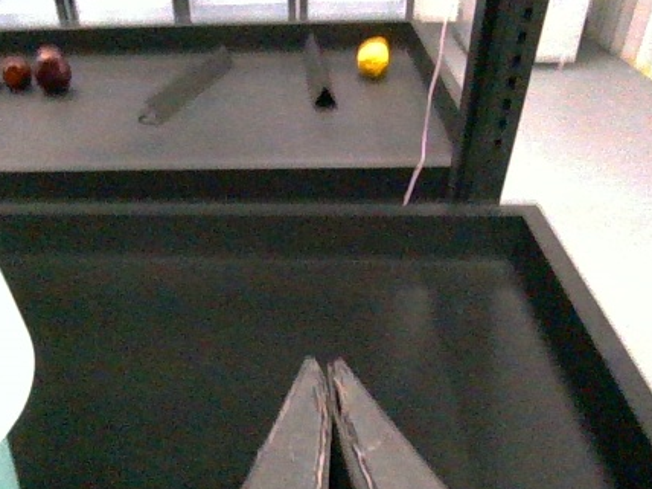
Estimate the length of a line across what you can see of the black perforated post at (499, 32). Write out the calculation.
Actual size ≈ 6.7 cm
Edge pixels: (476, 26), (538, 42)
Apparent size = √((538 - 476)² + (42 - 26)²) = 64 px
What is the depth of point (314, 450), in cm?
7.6
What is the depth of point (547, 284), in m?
0.659
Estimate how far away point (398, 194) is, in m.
0.845
